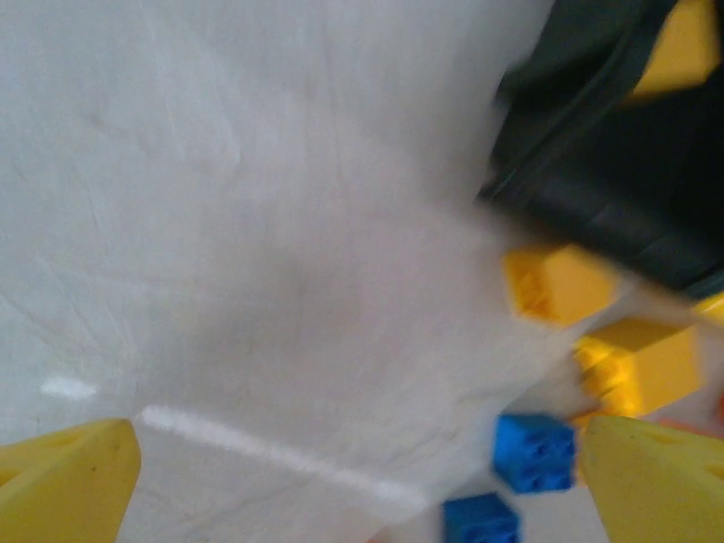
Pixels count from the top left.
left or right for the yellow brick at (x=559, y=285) From what I can see, right.
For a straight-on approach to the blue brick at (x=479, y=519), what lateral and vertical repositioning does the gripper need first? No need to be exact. Just 6 centimetres to the right and 12 centimetres down.
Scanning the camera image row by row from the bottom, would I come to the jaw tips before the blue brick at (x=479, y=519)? No.
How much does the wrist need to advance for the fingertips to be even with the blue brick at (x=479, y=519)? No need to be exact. About 6 centimetres.
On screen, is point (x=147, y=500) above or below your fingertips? Point (x=147, y=500) appears below the fingertips in the image.
